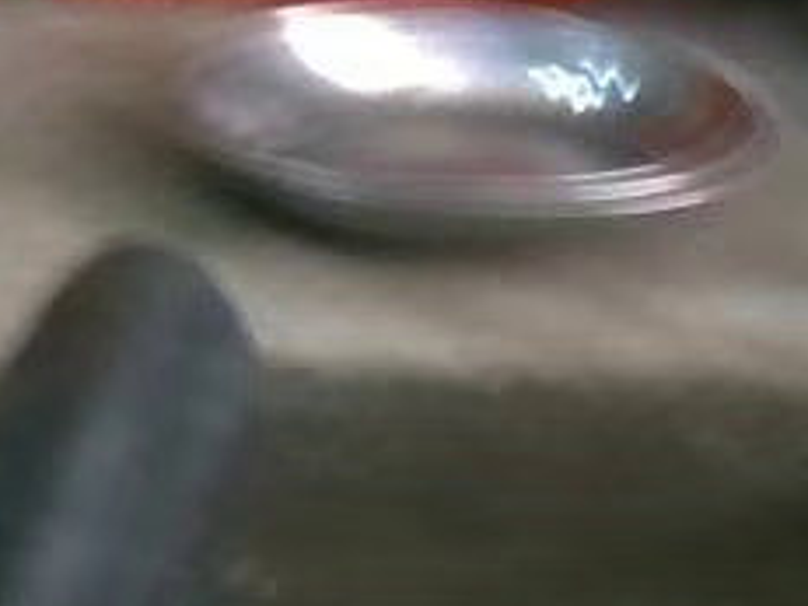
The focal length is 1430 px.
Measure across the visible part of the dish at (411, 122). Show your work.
Physical size ≈ 17.3 cm
Opposite edges: (183, 122), (771, 122)
Apparent size = 771 − 183 = 588 px
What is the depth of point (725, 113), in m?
0.45
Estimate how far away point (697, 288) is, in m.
0.38
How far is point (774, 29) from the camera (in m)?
0.66
